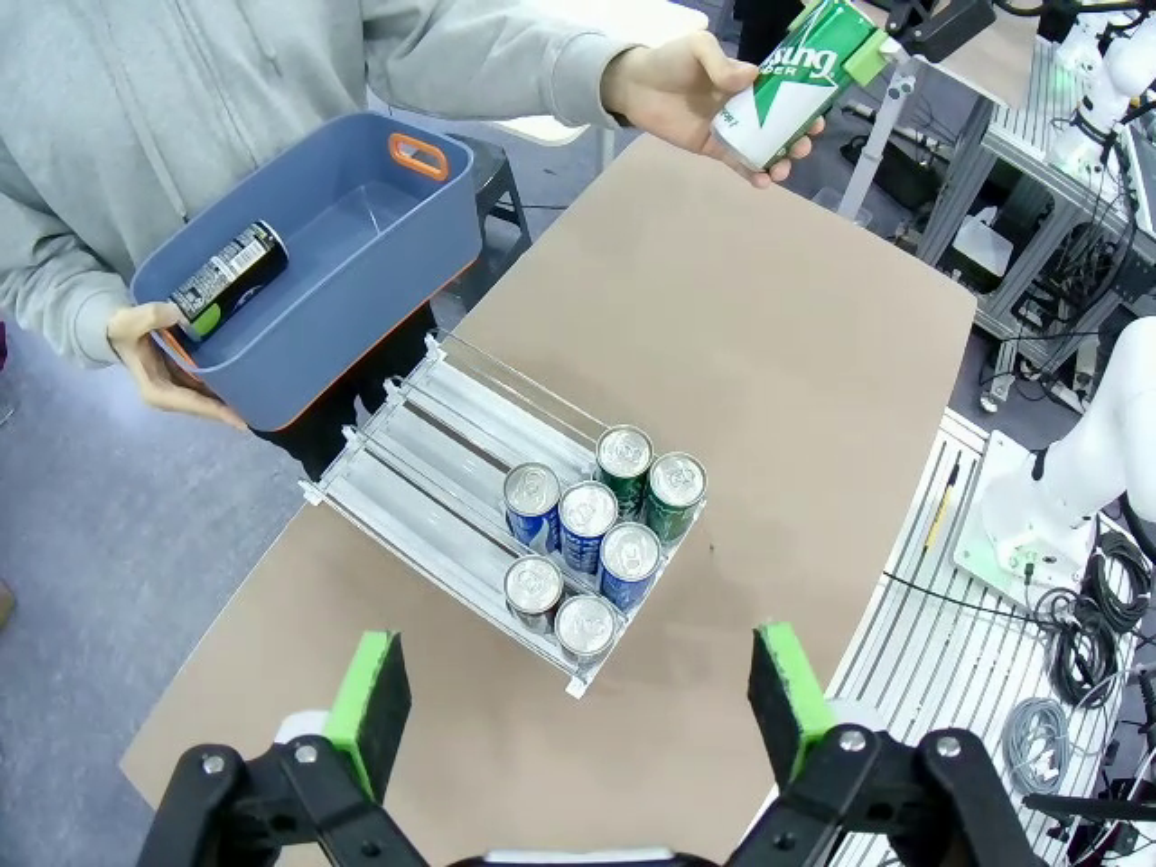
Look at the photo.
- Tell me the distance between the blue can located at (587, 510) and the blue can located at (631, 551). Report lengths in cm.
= 5
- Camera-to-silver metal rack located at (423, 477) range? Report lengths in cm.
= 71
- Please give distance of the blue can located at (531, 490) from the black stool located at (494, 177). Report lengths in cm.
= 131
